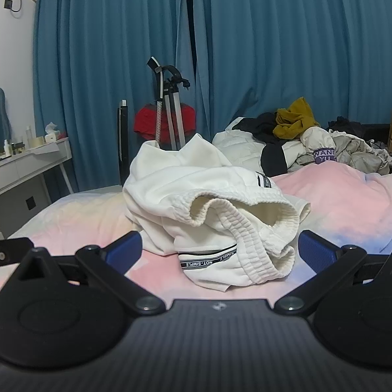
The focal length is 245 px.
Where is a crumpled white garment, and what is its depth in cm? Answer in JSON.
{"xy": [213, 213], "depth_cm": 38.3}
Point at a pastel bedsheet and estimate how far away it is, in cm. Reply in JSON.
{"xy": [381, 201], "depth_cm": 47.5}
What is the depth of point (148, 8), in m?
1.40
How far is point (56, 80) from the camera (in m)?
1.57
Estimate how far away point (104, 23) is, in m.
1.42
